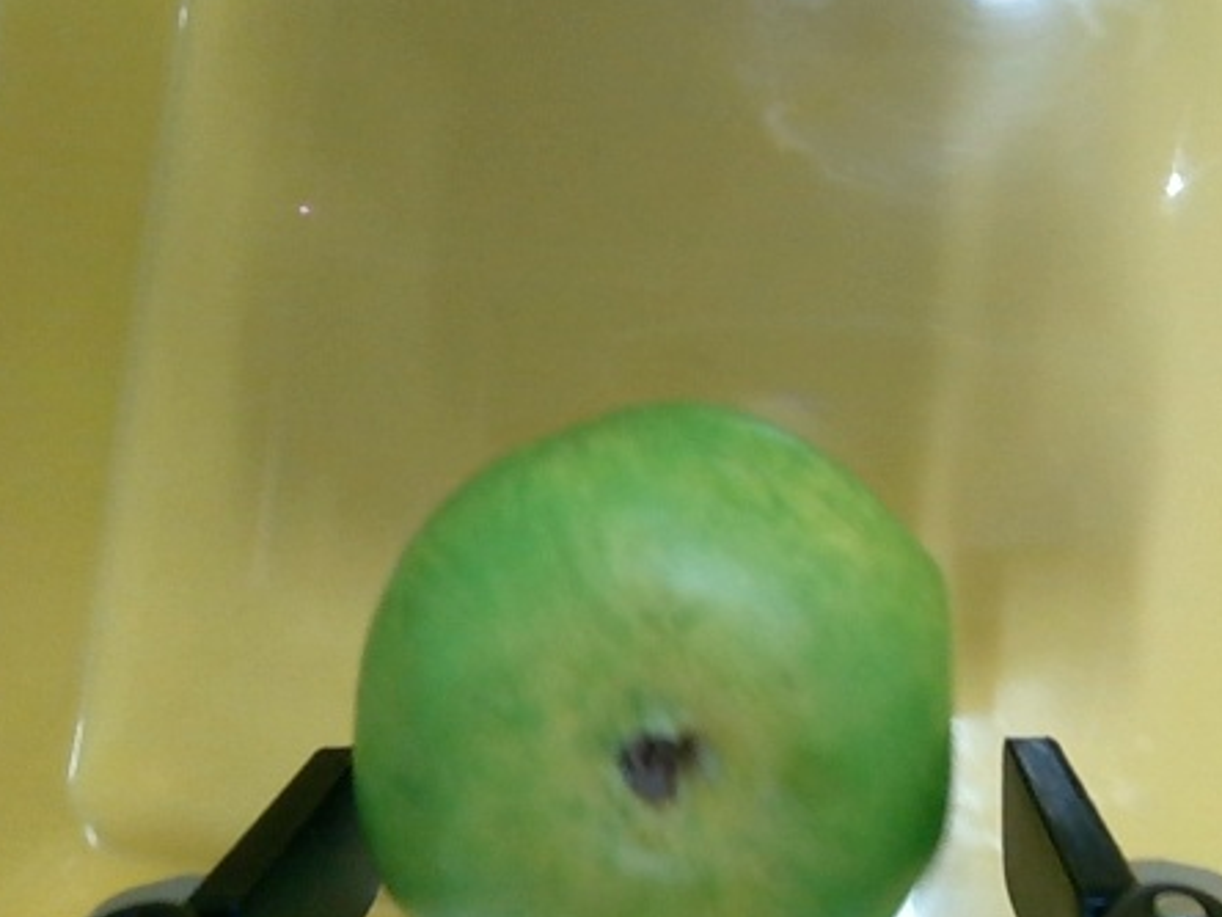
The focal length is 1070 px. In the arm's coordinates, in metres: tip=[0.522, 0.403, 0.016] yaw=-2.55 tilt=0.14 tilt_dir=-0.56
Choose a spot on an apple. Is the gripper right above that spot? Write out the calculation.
Apple: pixel (692, 855)
Spot straight below the gripper: (690, 761)
Error right in the picture ≈ 0.006 m
Error up in the picture ≈ 0.007 m (measured in the arm's xy plane; from this camera angle, the point appears below the landing spot)
Picture right, in the arm's axes = (cos(yaw), sin(yaw)) = (cos(-2.55), sin(-2.55)) = (-0.830, -0.558)
Picture up, in the arm's axes = (-sin(yaw), cos(yaw)) = (0.558, -0.830)
Move = error right × picture right + error up × picture up = 0.006 × (-0.830, -0.558) + 0.007 × (0.558, -0.830) = (-0.001, -0.009) m
New position = tip + move = (0.522, 0.403) + (-0.001, -0.009) = (0.521, 0.394) m
Length of the move = √((-0.001)² + (-0.009)²) = 0.009 m
Lined up (within 0.02 m)? 0.009 < 0.02, so yes
